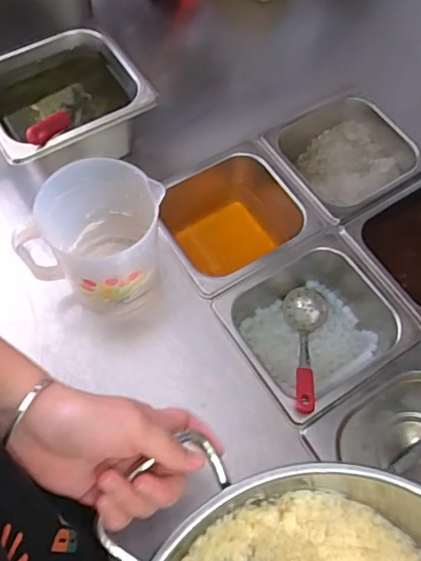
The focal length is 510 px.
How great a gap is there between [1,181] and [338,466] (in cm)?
61.1

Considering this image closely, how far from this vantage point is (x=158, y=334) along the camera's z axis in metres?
0.544

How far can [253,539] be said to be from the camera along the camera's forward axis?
443 millimetres

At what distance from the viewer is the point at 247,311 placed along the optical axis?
2.007 ft

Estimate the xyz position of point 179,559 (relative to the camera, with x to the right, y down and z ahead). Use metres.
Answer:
(-0.026, 0.232, 0.424)

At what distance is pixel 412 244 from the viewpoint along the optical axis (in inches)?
24.77

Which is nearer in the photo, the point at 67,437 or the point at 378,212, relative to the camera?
the point at 67,437

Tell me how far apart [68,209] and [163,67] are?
519 mm

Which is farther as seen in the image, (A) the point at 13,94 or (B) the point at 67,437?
(A) the point at 13,94

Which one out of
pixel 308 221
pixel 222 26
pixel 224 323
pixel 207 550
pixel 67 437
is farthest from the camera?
pixel 222 26

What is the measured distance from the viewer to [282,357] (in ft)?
1.963

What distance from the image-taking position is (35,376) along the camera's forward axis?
304 millimetres

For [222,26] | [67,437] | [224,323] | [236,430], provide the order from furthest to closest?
[222,26]
[224,323]
[236,430]
[67,437]

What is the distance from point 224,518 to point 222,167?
0.415m

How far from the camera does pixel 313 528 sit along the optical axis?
0.436 metres

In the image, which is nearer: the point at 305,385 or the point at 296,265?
the point at 305,385

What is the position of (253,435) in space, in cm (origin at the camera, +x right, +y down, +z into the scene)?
(4.1, 14.9, 48.9)

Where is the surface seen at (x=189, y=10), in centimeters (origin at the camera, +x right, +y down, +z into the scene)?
(-3.5, -45.0, 84.5)

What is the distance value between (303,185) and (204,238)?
150mm

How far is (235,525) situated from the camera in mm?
438

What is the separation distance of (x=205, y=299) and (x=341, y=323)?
17.6cm

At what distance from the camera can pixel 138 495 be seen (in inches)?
11.75

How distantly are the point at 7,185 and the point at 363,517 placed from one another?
0.615 metres
